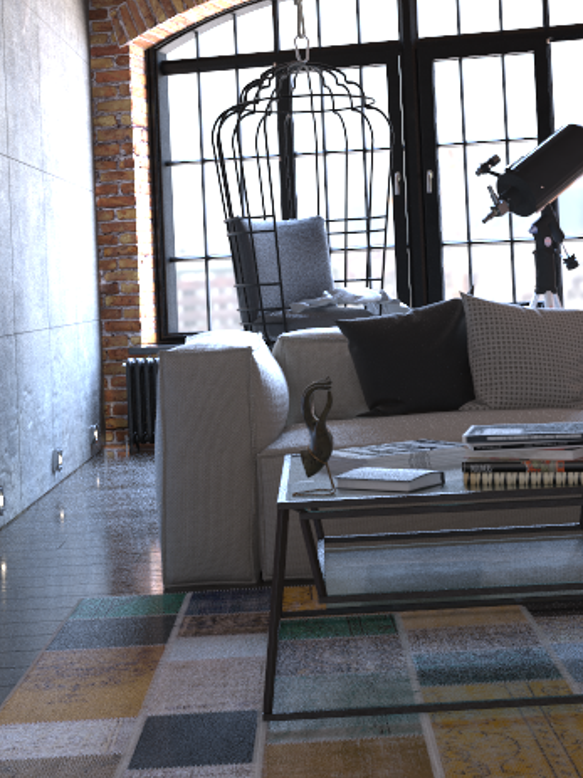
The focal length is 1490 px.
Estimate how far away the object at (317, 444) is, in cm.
286.8
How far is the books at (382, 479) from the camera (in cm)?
293.1
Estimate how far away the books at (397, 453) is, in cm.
327.9
